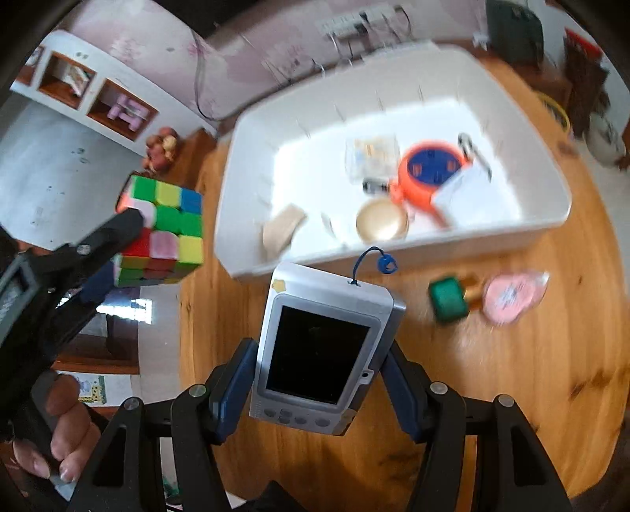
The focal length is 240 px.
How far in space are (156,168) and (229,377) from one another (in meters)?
1.249

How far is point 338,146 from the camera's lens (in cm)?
29.4

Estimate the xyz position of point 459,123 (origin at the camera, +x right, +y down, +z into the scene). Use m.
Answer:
(0.176, -0.194, 0.221)

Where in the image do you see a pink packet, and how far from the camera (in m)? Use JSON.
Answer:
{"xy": [512, 297], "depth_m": 0.162}

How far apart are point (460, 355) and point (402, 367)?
14.4 centimetres

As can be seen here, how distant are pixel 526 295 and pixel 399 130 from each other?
243mm

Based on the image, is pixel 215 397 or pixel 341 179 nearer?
pixel 215 397

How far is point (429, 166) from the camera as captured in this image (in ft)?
0.652

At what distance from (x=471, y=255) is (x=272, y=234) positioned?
0.218 m

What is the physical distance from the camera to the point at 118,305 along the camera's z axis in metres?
1.838

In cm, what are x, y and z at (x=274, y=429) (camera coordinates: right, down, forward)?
(-5.4, 18.4, 25.2)

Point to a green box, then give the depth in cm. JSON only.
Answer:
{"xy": [447, 299], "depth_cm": 18.3}

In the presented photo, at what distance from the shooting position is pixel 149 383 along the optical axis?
1.502 m

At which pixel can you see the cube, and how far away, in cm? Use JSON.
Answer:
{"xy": [165, 232], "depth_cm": 13.9}

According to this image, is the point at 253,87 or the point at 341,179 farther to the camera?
the point at 253,87

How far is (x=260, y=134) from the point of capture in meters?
0.316

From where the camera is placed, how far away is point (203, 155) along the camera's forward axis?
95.6cm

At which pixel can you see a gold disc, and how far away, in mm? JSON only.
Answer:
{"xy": [380, 220], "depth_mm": 232}

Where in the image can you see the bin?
(393, 244)

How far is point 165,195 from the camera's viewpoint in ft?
0.451

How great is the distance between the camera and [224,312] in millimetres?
323

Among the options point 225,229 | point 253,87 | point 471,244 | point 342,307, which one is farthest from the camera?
point 253,87

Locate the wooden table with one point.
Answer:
(531, 374)
